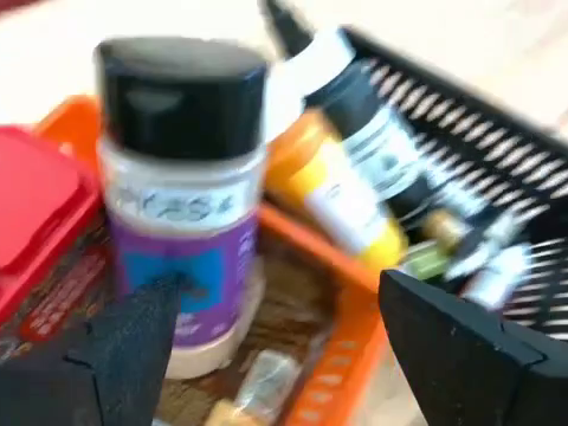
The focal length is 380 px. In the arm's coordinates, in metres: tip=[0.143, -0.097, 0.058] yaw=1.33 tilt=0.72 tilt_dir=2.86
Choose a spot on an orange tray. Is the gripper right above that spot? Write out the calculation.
Orange tray: at (334, 354)
Going straight down, the gripper lands at: (267, 300)
Error right in the picture: about 0.021 m
Error up in the picture: about -0.019 m
Picture right, in the arm's axes = (cos(yaw), sin(yaw)) = (cos(1.33), sin(1.33)) = (0.238, 0.971)
Picture up, in the arm's axes = (-sin(yaw), cos(yaw)) = (-0.971, 0.238)
Move = error right * picture right + error up * picture up = 0.021 * (0.238, 0.971) + (-0.019) * (-0.971, 0.238) = (0.023, 0.016) m
New position = tip + move = (0.143, -0.097) + (0.023, 0.016) = (0.166, -0.081) m
Distance to move = sqrt(0.023^2 + 0.016^2) = 0.028 m
Lined up (within 0.02 m)? 0.028 >= 0.02, so no
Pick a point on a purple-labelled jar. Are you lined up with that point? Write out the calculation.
Purple-labelled jar: at (181, 202)
Going straight down, the gripper lands at: (267, 300)
Error right in the picture: about -0.025 m
Error up in the picture: about 0.013 m
Picture right, in the arm's axes = (cos(yaw), sin(yaw)) = (cos(1.33), sin(1.33)) = (0.238, 0.971)
Picture up, in the arm's axes = (-sin(yaw), cos(yaw)) = (-0.971, 0.238)
Move = error right * picture right + error up * picture up = -0.025 * (0.238, 0.971) + 0.013 * (-0.971, 0.238) = (-0.019, -0.021) m
New position = tip + move = (0.143, -0.097) + (-0.019, -0.021) = (0.124, -0.118) m
Distance to move = sqrt((-0.019)^2 + (-0.021)^2) = 0.028 m
Lined up (within 0.02 m)? 0.028 >= 0.02, so no
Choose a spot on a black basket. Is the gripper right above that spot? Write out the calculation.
Black basket: at (522, 213)
Going straight down, the gripper lands at: (267, 300)
Error right in the picture: about 0.117 m
Error up in the picture: about 0.041 m
Picture right, in the arm's axes = (cos(yaw), sin(yaw)) = (cos(1.33), sin(1.33)) = (0.238, 0.971)
Picture up, in the arm's axes = (-sin(yaw), cos(yaw)) = (-0.971, 0.238)
Move = error right * picture right + error up * picture up = 0.117 * (0.238, 0.971) + 0.041 * (-0.971, 0.238) = (-0.012, 0.123) m
New position = tip + move = (0.143, -0.097) + (-0.012, 0.123) = (0.131, 0.026) m
Distance to move = sqrt((-0.012)^2 + 0.123^2) = 0.124 m
Lined up (within 0.02 m)? 0.124 >= 0.02, so no
